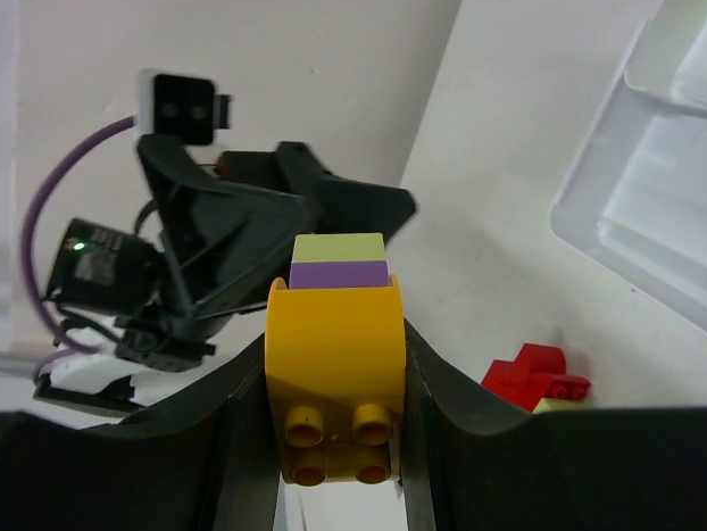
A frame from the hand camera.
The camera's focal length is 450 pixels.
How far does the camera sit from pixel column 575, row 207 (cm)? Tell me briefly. Pixel column 575, row 207 sits about 29.9 cm away.
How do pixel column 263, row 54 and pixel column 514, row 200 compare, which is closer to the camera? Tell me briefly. Pixel column 514, row 200 sits closer.
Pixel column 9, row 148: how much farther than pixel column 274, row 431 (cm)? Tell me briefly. It's 55.4 cm deeper.
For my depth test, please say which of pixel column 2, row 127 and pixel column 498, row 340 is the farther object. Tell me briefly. Pixel column 2, row 127 is farther.
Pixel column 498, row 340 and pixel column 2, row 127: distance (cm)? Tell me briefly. Roughly 73.1 cm in a straight line.
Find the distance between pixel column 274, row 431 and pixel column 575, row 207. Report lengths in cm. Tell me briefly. About 26.6 cm, straight-line.
